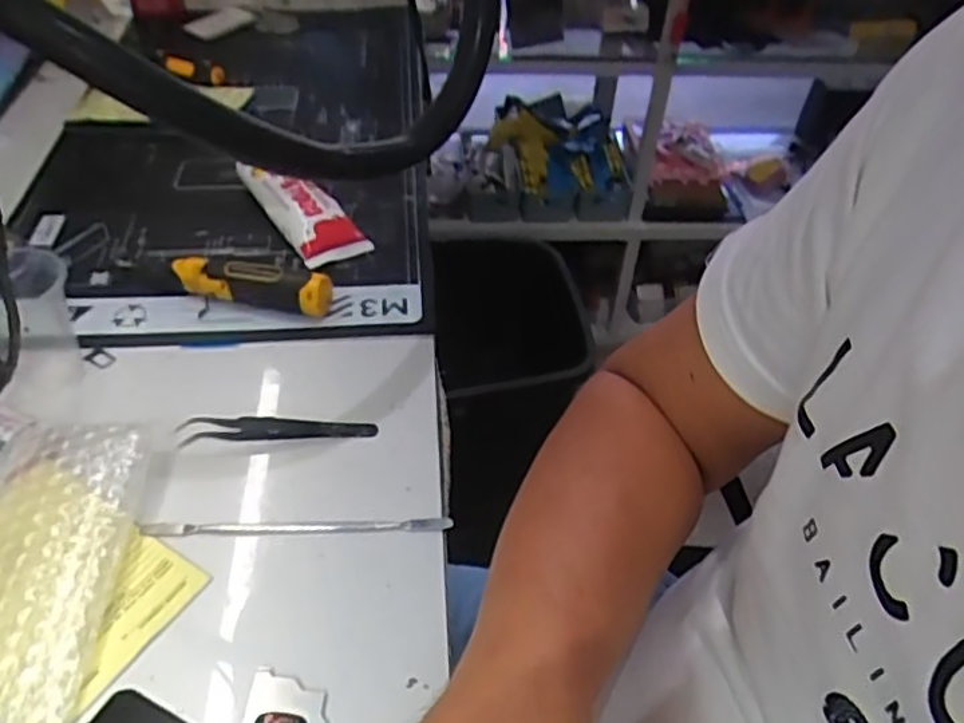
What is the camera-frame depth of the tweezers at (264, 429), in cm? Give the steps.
Opposite edges: (176, 432), (374, 424)
Actual span parallel to the image plane ≈ 12.1 cm
Span in pixels = √((374 − 176)² + (432 − 424)²) = 198 px
Focal length ≈ 760 px
Distance = focal length × actual span / span in pixels = 760 × 12.1 / 198 = 46.4 cm
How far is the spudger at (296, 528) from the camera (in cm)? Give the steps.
Opposite edges: (140, 531), (454, 525)
Actual span parallel to the image plane ≈ 17.5 cm
Span in pixels = √((454 − 140)² + (531 − 525)²) = 314 px
Distance = focal length × actual span / span in pixels = 760 × 17.5 / 314 = 42.4 cm
